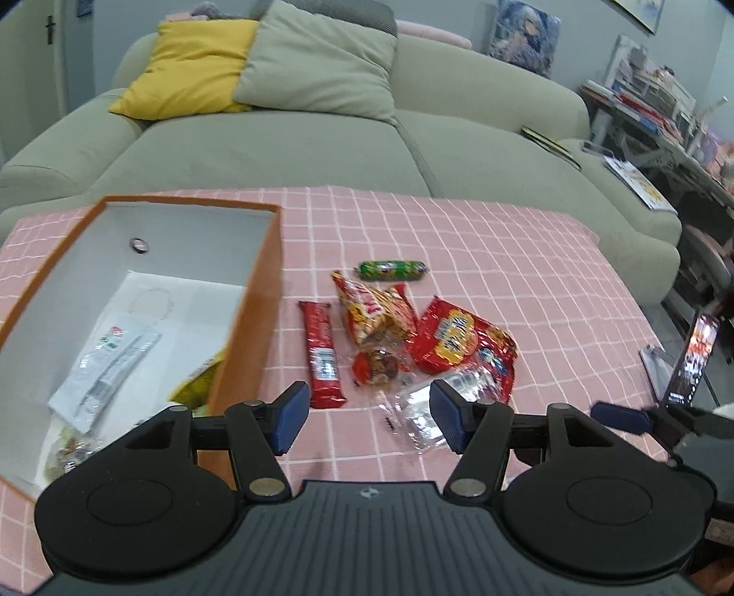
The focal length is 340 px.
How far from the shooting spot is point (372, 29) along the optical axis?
0.814 m

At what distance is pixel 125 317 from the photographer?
30.6 centimetres

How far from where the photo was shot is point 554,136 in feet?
3.753

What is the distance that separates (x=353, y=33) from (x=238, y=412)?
1081 millimetres

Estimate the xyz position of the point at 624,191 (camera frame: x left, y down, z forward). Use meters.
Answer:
(-0.855, -0.383, 0.859)

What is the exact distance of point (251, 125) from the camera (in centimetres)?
67.2

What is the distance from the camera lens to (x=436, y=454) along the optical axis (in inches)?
10.93

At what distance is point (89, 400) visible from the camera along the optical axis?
0.236m

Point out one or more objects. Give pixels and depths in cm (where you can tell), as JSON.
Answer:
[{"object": "small round snack", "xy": [378, 367], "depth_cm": 30.1}, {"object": "orange box", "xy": [257, 294], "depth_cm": 24.0}, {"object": "clear packet", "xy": [110, 362]}, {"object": "green sausage", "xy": [392, 269], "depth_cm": 40.4}, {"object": "big red bag", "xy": [463, 344], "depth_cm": 33.3}, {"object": "green-yellow packet", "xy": [197, 381], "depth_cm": 21.1}]

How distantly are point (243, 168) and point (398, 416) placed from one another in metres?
0.502

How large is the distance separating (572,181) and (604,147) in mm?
729

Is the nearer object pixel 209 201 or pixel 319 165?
pixel 209 201

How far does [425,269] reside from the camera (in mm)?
419

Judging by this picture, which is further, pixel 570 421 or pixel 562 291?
pixel 562 291

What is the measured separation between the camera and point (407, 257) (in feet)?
1.454

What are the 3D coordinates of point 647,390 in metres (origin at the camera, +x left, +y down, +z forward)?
(-0.402, 0.122, 0.361)

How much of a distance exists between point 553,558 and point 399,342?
0.950 feet

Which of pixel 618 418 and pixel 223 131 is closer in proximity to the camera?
pixel 618 418
